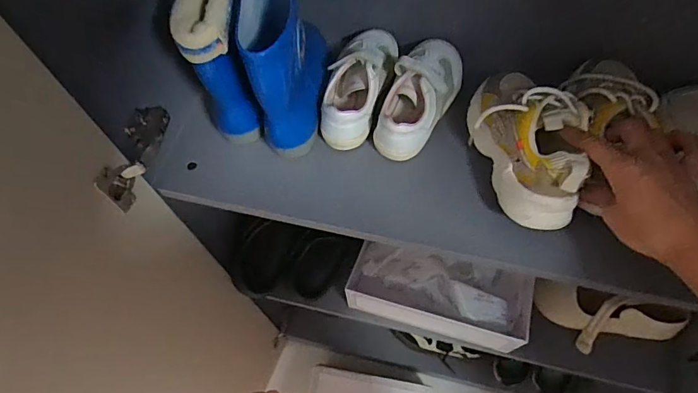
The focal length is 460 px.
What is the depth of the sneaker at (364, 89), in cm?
52.3
